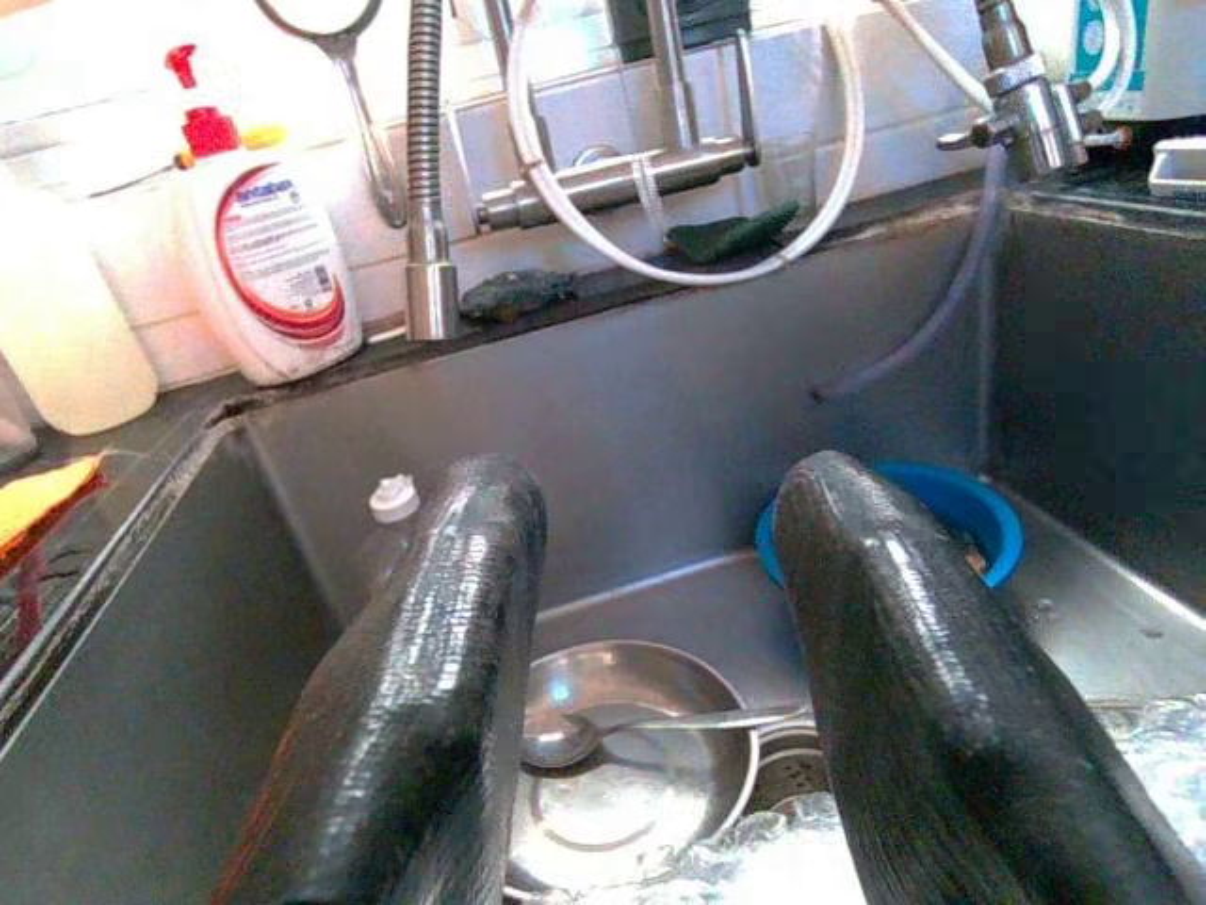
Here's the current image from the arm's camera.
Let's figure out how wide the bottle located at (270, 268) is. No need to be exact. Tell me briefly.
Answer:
Maybe 8 cm.
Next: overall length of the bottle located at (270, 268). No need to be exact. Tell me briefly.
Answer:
Roughly 15 cm at its longest.
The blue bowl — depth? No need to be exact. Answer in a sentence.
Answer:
It's 50 cm away.
